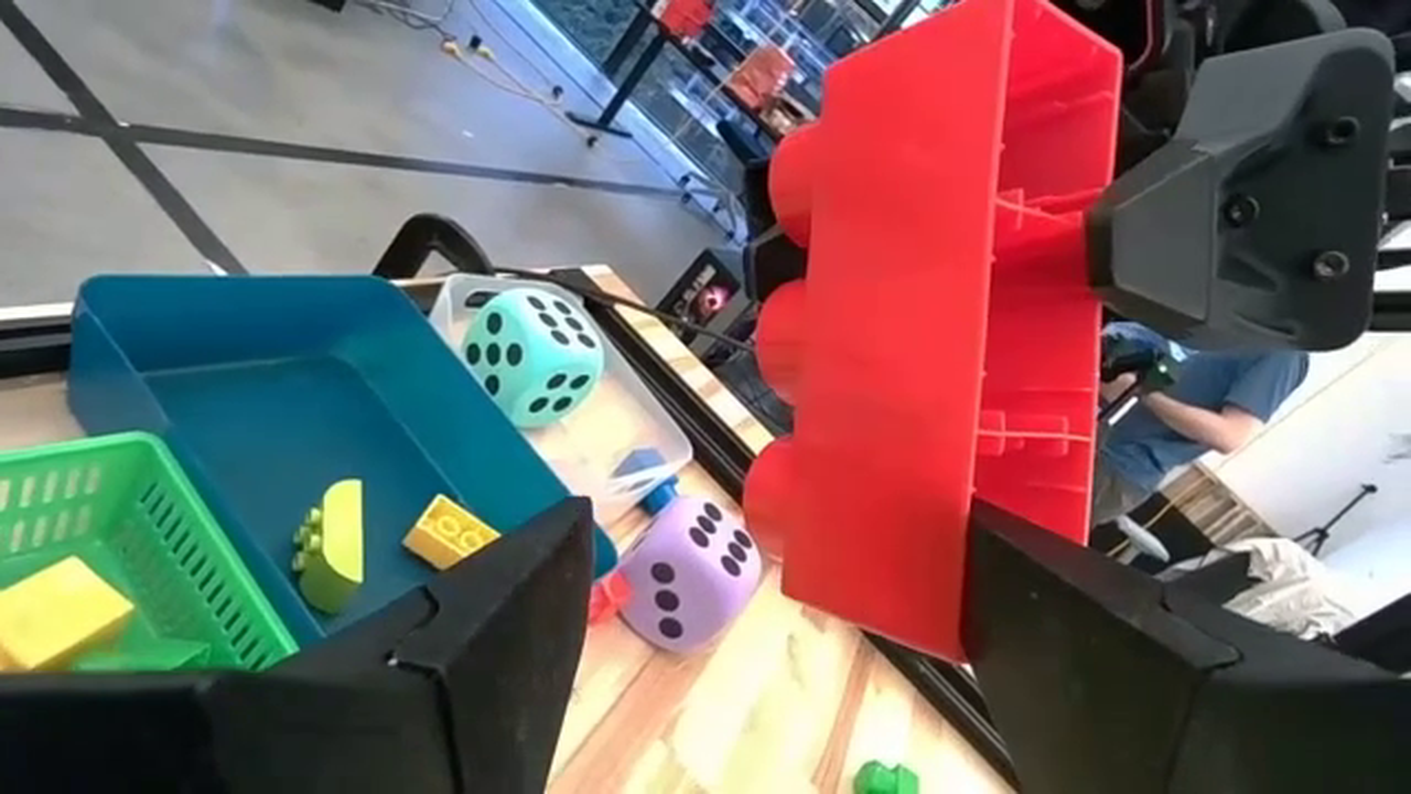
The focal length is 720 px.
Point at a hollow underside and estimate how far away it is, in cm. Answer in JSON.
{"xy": [1046, 276], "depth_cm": 13.5}
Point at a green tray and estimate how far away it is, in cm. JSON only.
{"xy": [133, 530], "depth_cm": 30.8}
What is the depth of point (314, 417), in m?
0.446
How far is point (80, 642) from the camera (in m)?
0.261
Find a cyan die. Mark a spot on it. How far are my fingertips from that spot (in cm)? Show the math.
Where the fingertips would meet: at (776, 528), depth ≈ 11.0 cm
Cyan die: at (530, 351), depth ≈ 52.2 cm
Forward = object depth − fingertip depth = 52.2 − 11.0 = 41.2 cm
Right of the fingertips ≈ -14.1 cm
Down from the fingertips ≈ -5.7 cm
Total distance = √(forward² + right² + down²) = √(41.2² + (-14.1)² + (-5.7)²) = 43.9 cm
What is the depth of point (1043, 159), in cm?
13.7
